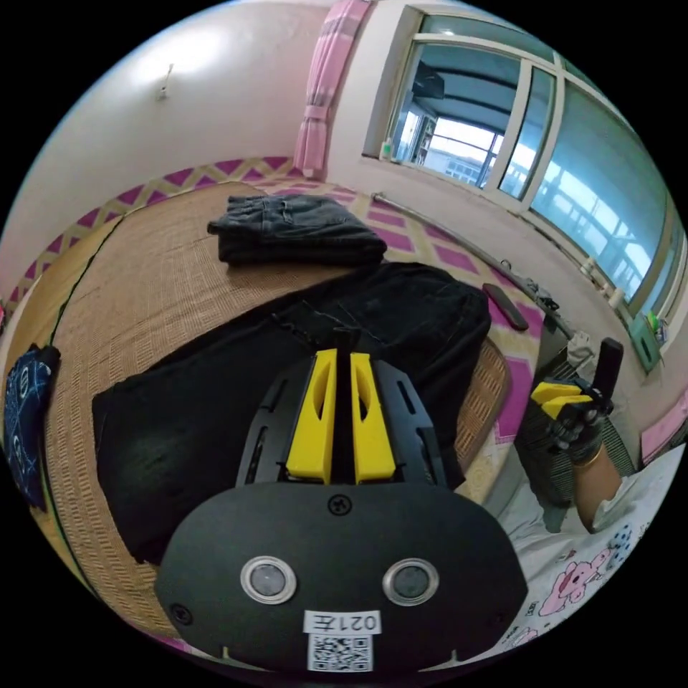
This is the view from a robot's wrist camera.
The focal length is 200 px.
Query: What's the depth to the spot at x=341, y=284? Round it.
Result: 0.34 meters
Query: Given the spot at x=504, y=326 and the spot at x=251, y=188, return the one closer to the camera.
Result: the spot at x=504, y=326
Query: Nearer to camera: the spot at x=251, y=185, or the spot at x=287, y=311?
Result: the spot at x=287, y=311
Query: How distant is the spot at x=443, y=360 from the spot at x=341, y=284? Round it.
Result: 0.21 meters
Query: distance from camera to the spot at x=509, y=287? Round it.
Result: 0.60 meters
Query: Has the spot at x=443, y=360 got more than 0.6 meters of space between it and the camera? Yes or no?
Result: no
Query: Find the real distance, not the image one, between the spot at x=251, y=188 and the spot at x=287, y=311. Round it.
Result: 1.15 meters
